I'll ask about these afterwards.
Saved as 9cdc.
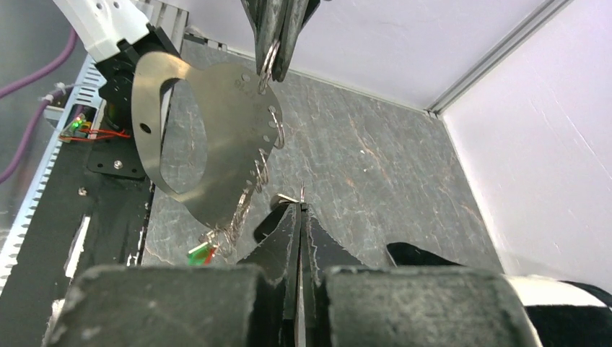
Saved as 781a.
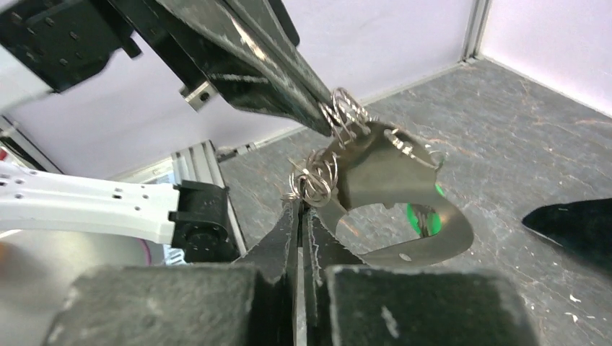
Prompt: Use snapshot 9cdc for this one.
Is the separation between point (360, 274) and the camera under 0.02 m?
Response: Nope

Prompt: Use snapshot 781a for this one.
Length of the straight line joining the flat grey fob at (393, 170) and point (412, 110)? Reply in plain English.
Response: About 0.584 m, straight-line.

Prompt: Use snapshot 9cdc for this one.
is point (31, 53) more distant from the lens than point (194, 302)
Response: Yep

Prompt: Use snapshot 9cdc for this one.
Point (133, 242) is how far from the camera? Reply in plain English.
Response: 0.381 m.

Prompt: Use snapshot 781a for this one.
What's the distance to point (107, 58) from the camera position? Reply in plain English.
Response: I'd say 0.221 m.

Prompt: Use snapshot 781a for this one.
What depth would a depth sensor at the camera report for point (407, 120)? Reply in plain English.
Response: Point (407, 120) sits about 0.656 m away.

